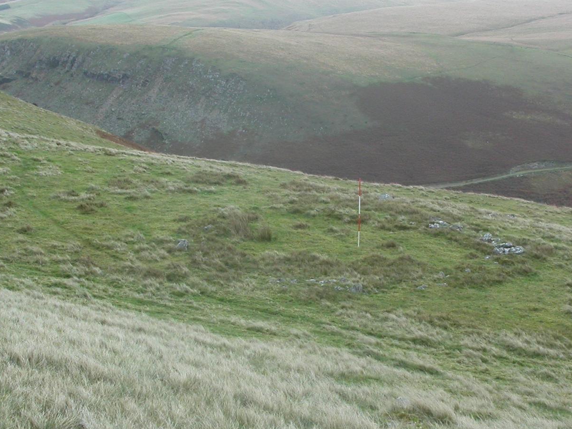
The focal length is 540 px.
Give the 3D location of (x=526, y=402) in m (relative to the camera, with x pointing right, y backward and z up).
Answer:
(5.32, -11.39, -4.17)

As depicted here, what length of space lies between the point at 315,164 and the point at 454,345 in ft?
191

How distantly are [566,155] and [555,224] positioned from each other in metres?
48.4

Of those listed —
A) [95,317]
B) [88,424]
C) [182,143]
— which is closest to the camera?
[88,424]

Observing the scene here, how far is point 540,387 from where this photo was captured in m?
12.6

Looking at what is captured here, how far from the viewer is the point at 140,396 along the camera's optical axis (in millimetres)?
7174

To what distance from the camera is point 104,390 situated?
706 cm

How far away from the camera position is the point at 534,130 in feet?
256

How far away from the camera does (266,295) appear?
18.1 meters

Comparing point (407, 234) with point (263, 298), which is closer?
point (263, 298)

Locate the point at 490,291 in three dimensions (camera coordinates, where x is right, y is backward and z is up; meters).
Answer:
(7.53, -19.30, -2.83)

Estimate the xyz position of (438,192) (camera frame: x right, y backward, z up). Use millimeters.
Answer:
(10939, -38190, 1579)

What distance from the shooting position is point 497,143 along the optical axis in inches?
2956

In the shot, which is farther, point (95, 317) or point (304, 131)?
point (304, 131)

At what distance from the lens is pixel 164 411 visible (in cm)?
653

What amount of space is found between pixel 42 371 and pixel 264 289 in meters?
11.4

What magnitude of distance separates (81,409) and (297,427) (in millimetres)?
2625

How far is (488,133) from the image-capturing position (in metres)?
77.6

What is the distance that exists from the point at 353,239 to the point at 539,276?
7673 millimetres

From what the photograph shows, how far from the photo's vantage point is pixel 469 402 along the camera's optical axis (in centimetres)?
1048

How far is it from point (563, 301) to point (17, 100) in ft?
186

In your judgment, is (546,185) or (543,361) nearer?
(543,361)

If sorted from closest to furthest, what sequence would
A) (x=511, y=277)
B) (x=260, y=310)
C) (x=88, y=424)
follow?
(x=88, y=424)
(x=260, y=310)
(x=511, y=277)
